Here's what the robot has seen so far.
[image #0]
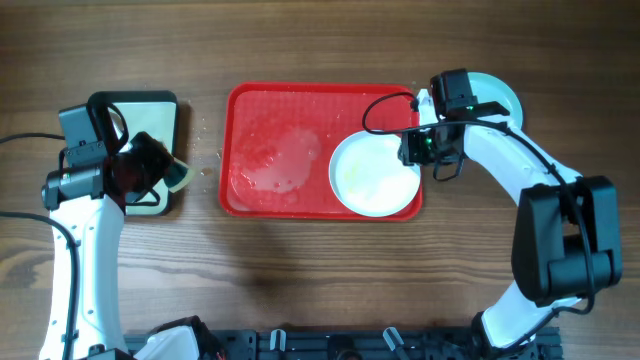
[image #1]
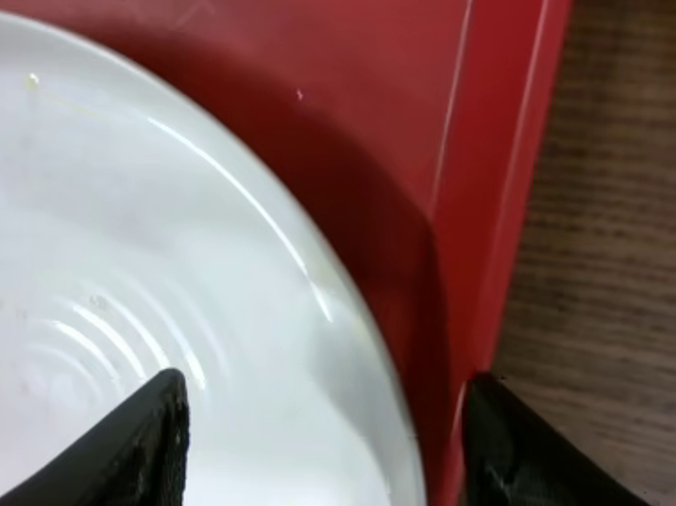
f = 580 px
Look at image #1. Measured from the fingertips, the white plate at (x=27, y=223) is 7.6 cm away.
